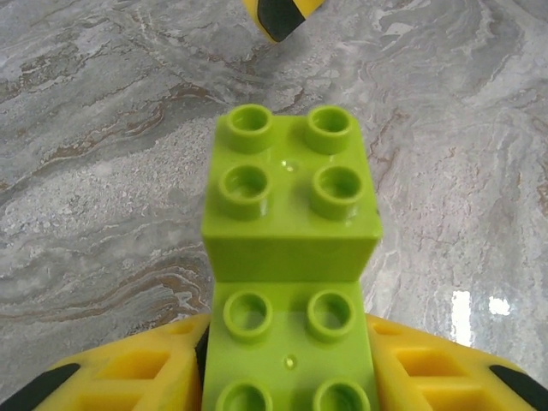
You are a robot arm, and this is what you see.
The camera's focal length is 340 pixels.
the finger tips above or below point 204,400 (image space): above
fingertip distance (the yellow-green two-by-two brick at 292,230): 46 mm
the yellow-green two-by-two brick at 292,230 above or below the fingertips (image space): above
